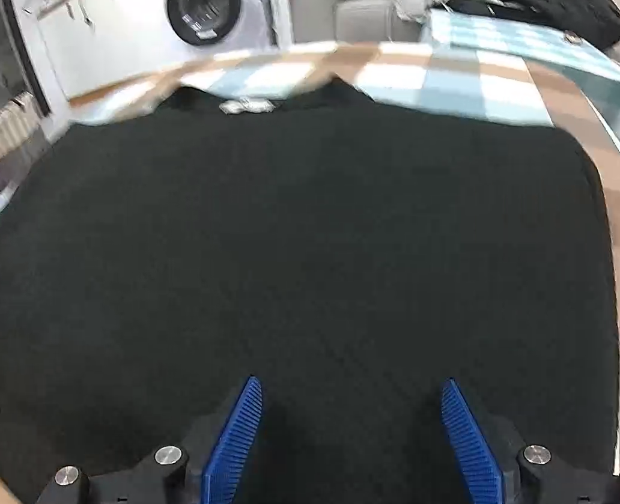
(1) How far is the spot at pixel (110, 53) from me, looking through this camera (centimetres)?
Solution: 226.3 cm
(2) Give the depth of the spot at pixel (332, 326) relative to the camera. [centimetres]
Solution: 15.9 cm
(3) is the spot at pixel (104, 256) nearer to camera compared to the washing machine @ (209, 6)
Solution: yes
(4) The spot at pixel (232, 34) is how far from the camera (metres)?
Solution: 1.868 m
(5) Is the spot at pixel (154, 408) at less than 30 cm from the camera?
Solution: yes
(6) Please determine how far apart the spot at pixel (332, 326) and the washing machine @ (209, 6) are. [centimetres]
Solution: 234.0 cm
